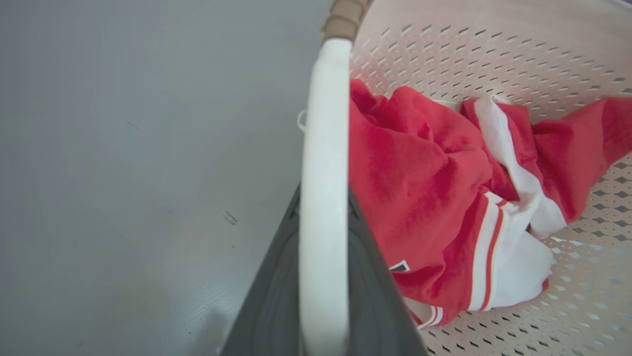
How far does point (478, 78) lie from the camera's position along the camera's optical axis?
7.35 inches

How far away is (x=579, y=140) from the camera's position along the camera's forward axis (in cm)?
16.5

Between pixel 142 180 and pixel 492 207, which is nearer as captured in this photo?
pixel 492 207

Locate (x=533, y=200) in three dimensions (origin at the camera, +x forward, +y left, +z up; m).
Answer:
(0.161, -0.150, -0.020)

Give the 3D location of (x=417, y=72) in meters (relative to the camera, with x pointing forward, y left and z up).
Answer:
(0.177, -0.075, 0.072)

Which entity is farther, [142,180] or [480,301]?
[142,180]

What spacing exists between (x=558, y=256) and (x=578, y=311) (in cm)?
4.7

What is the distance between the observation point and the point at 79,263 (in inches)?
7.99

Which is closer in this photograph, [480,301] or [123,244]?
[480,301]

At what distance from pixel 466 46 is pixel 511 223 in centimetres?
12.2

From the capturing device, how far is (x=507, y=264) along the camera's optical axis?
0.562 ft

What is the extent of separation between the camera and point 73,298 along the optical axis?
19.9cm

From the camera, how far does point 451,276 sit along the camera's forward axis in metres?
0.152

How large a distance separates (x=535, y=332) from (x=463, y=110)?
18.8 centimetres

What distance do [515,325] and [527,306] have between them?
2.5 centimetres

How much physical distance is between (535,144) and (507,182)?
1.96 inches

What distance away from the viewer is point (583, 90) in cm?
16.1

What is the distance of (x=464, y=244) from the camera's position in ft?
0.493

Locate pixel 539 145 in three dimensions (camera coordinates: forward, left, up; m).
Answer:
(0.186, -0.179, 0.020)

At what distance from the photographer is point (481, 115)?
0.187 meters

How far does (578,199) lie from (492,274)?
94mm
